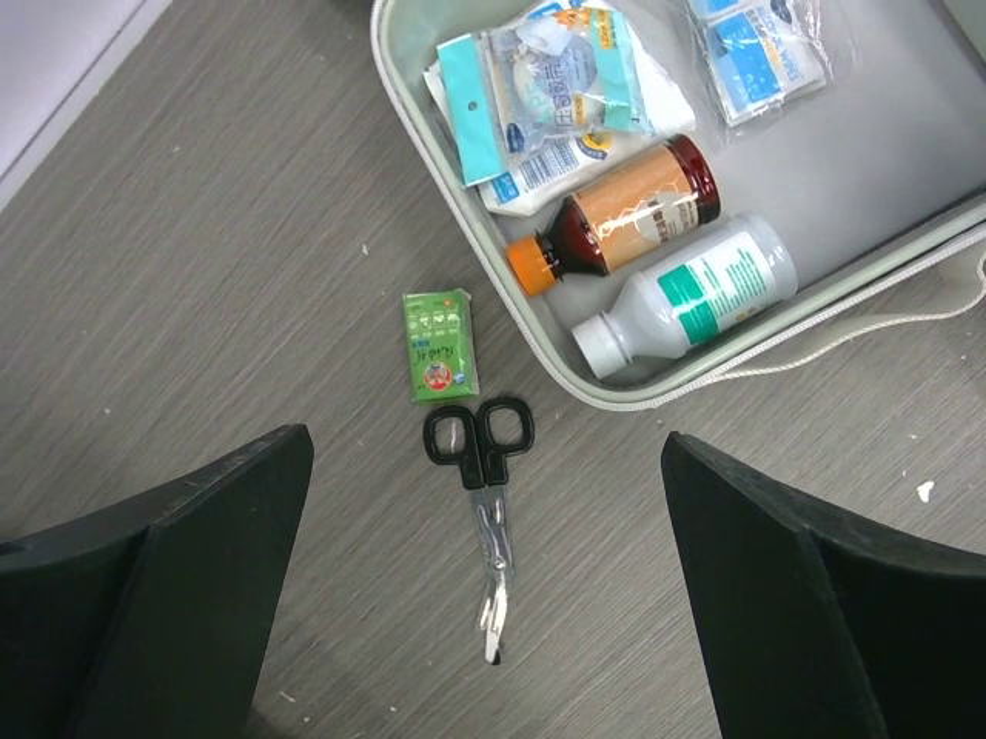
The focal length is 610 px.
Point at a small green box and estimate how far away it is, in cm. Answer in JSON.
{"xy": [436, 316], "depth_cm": 32.4}
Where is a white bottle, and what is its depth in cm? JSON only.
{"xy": [734, 273], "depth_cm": 26.2}
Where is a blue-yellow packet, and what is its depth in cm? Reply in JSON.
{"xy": [552, 76], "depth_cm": 28.7}
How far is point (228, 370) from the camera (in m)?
0.370
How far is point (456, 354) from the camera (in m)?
0.321
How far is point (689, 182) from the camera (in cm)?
26.8
